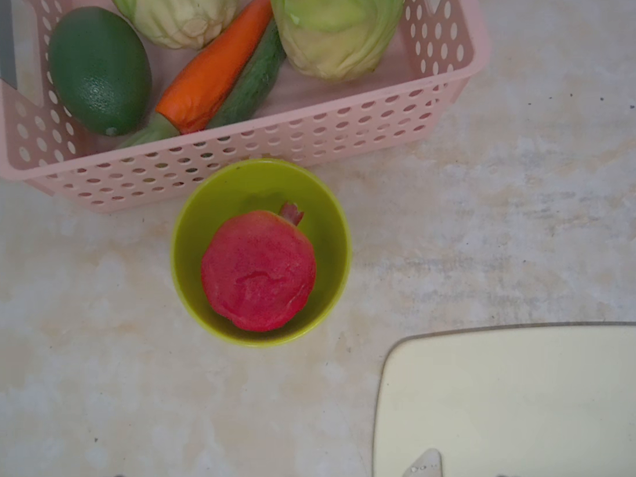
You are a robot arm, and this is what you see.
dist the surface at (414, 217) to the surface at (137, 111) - 21.2 cm
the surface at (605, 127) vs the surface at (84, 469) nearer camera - The surface at (84, 469)
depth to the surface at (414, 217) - 29.1 cm
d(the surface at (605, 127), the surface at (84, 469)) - 43.9 cm
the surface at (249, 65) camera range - 29.6 cm
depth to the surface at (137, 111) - 27.6 cm
